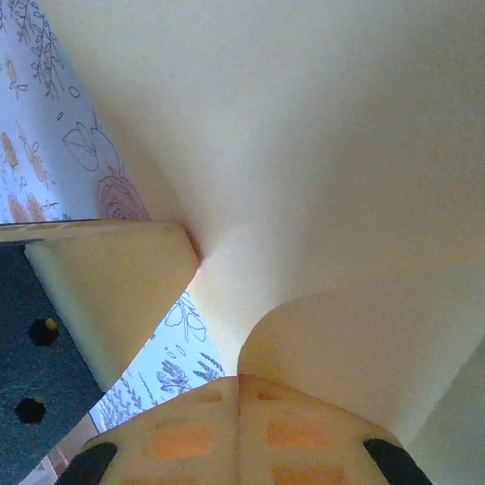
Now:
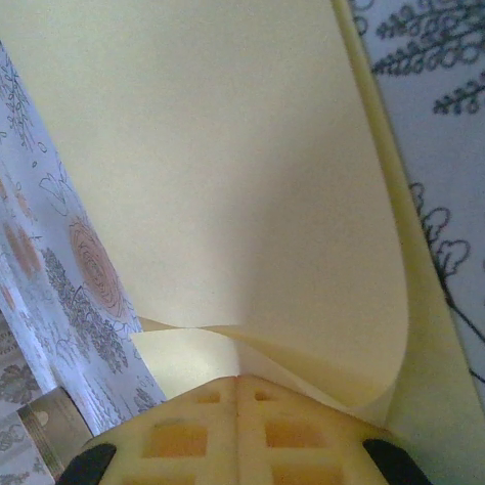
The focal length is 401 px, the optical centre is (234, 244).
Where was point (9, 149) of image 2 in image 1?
[29, 104]
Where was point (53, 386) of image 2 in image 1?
hidden
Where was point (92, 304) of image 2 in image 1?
hidden
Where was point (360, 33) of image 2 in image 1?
out of view
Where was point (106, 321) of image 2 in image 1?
hidden
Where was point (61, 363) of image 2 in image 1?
hidden
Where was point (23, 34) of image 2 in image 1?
out of view
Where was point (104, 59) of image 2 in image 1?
out of view
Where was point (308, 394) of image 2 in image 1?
moved
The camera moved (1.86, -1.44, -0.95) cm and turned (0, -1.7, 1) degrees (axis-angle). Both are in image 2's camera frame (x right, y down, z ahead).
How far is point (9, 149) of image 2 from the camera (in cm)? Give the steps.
In image 1: (29, 104)
Lens distortion: small
With the camera's turn undone = (29, 104) rotated by (0, 1.7, -1) degrees = (41, 109)
Disparity in y = 109 - 149 = -40 px
Pixels from centre = 109 - 244 = -135 px
Depth = (focal length * move down - pixels from centre * move ahead) / disparity = (401 * (-1.44) - (-135) * (-0.95)) / (-40) = (-577.44 - 128.25) / (-40) = -705.69 / (-40) = 17.6 cm
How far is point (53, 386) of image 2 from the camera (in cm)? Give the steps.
In image 1: hidden, so can't triangulate
Depth by eye ~ 43.2 cm
